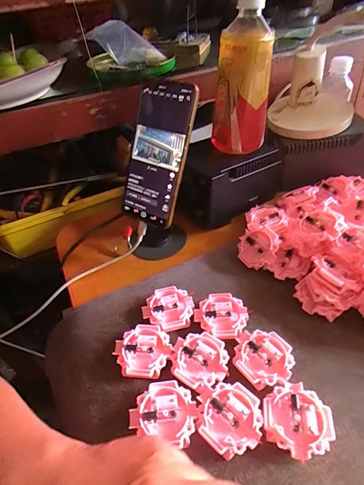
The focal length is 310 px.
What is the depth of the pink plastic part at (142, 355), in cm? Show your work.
Edge pixels: (112, 353), (171, 353)
Real span parallel to the image plane ≈ 5.9 cm
Apparent span = 171 − 112 = 59 px
Distance = focal length × real span / apparent span = 310 × 5.9 / 59 = 31.0 cm
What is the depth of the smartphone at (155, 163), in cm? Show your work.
Edge pixels: (173, 81), (145, 223)
Real span parallel to the image plane ≈ 17.3 cm
Apparent span = √((173 − 145)² + (223 − 81)²) = 145 px
Distance = focal length × real span / apparent span = 310 × 17.3 / 145 = 37.0 cm
